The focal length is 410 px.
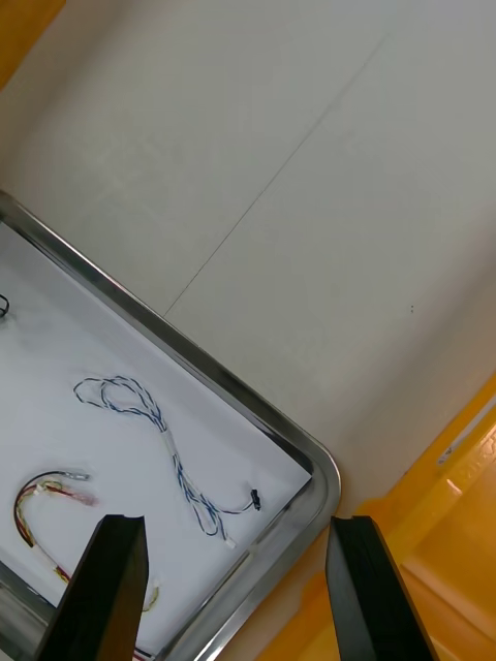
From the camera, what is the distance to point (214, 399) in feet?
0.991

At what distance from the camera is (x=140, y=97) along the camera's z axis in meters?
0.301

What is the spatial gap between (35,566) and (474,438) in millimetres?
328

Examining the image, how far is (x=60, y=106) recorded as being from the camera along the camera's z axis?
1.000 ft

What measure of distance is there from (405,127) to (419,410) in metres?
0.206

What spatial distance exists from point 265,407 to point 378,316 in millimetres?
108

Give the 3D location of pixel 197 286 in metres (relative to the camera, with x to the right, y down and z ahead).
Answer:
(-0.031, -0.032, 0.303)

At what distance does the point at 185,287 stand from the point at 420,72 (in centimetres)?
22.9

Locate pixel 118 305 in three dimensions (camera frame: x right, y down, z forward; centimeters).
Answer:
(-8.2, -1.7, 27.5)

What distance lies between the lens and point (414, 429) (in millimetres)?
300

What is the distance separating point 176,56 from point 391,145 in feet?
0.561

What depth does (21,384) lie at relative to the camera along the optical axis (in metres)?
0.308

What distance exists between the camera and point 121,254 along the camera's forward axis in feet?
1.000

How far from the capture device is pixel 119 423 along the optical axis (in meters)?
0.306

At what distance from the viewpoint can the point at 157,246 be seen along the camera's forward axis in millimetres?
303

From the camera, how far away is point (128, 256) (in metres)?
0.304

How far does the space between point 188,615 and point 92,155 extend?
356 millimetres

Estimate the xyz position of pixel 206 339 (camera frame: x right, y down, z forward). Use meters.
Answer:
(-0.025, 0.007, 0.304)
